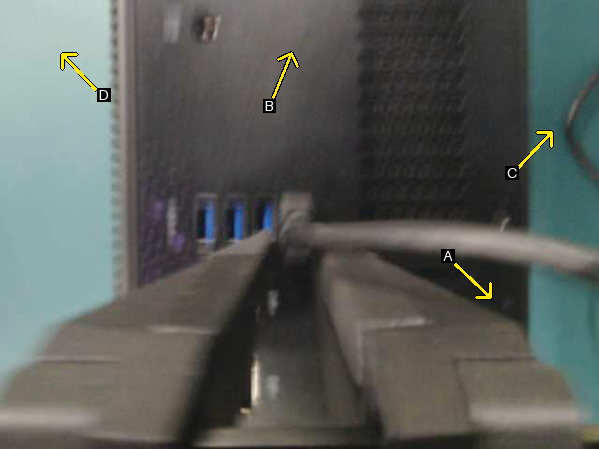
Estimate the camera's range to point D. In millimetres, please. 341
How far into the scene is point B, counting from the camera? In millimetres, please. 171
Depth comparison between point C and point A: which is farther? point C
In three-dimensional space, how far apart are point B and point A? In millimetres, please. 92
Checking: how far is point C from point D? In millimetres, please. 284
